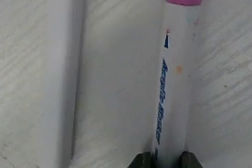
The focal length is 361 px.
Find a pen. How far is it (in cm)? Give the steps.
Position in the image: (172, 90)
Edge pixels: (159, 64), (192, 68)
Size in the image = √((192 − 159)² + (68 − 64)²) = 33 px
Physical size ≈ 1.2 cm
Depth = focal length × physical size ÷ size in the image = 361 × 1.2 ÷ 33 = 13.1 cm
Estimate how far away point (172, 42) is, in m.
0.12
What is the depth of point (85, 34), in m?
0.13
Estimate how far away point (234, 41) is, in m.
0.14
